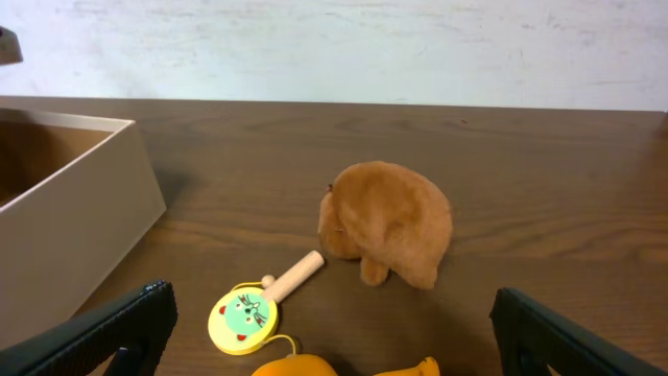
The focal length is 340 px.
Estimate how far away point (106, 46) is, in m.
0.555
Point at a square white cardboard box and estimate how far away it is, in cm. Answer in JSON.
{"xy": [87, 208], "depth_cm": 25.6}
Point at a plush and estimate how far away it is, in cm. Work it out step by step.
Location: (386, 218)
Edges: (320, 202), (447, 247)
Size in the image = √((447 − 320)² + (247 − 202)²) = 135 px
Actual size ≈ 10.6 cm
Depth = focal length × actual size / size in the image = 340 × 10.6 / 135 = 26.7 cm
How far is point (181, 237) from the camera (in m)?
0.322
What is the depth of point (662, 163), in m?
0.434
